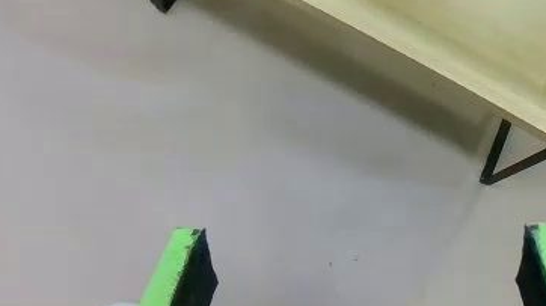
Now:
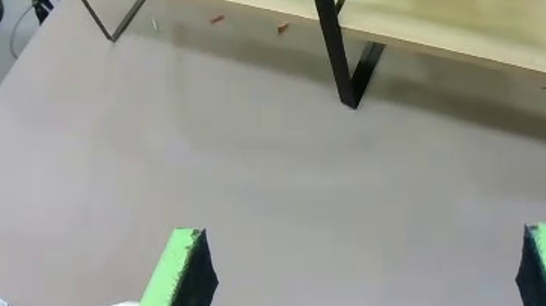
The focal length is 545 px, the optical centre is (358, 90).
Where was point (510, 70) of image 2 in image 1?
[333, 23]
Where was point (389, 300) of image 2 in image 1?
[155, 243]
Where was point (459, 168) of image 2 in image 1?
[262, 108]
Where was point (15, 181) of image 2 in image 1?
out of view
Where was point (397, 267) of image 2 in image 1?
[170, 208]
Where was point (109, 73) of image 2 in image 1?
out of view
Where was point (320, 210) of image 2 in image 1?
[101, 124]
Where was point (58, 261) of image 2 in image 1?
out of view
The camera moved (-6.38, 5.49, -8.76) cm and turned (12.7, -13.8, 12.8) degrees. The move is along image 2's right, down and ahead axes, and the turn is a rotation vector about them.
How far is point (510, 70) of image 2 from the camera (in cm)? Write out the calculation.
In image 1: (333, 23)
Lens distortion: small
With the camera's turn undone = (333, 23) rotated by (-12.7, 13.8, -12.8) degrees = (464, 136)
Disparity in y = 136 − 70 = 66 px
Pixels from centre = 136 − 90 = 46 px
Depth = (focal length × move down − pixels from centre × move ahead) ÷ disparity = (545 × 5.49 − 46 × (-8.76)) ÷ 66 = (2992.05 − (-402.96)) ÷ 66 = 3395.01 ÷ 66 = 51.4 cm
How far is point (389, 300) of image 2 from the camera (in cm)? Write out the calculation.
In image 1: (155, 243)
Lens distortion: too large to triangulate
Depth ≈ 55.1 cm
